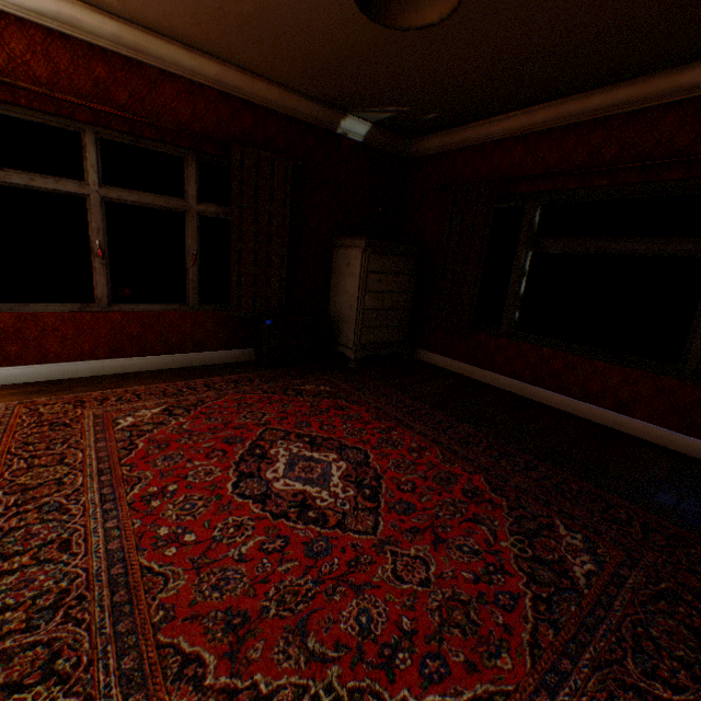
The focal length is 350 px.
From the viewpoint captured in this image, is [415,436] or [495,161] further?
[495,161]

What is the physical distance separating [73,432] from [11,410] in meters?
0.71

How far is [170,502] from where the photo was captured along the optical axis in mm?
1893

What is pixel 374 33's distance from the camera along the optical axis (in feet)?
9.42

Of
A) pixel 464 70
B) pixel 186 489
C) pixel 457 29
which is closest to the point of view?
pixel 186 489

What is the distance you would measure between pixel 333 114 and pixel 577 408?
4490mm

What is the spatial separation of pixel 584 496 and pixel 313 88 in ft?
15.2

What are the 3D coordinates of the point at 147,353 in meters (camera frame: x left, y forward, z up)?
(2.24, 3.86, -0.03)

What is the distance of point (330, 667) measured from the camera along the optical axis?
1.20 m

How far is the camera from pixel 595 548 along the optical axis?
186 cm

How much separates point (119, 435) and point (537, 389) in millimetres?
4167

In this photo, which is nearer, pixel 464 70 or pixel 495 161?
pixel 464 70

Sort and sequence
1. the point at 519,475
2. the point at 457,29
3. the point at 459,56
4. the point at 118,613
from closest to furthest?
the point at 118,613
the point at 519,475
the point at 457,29
the point at 459,56

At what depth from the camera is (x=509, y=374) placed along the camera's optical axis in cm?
438

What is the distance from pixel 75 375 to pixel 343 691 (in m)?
3.71

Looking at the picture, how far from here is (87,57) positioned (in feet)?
9.85

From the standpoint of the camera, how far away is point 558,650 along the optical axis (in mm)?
1325

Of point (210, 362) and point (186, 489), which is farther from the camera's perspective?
point (210, 362)

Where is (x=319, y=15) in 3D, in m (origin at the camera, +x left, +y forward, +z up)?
(0.24, 2.73, 2.60)

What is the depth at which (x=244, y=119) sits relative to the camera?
387 cm

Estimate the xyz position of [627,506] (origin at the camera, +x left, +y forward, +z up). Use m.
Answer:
(-1.78, 2.25, -1.00)

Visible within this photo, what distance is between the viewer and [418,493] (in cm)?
219

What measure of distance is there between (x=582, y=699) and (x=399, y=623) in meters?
0.62
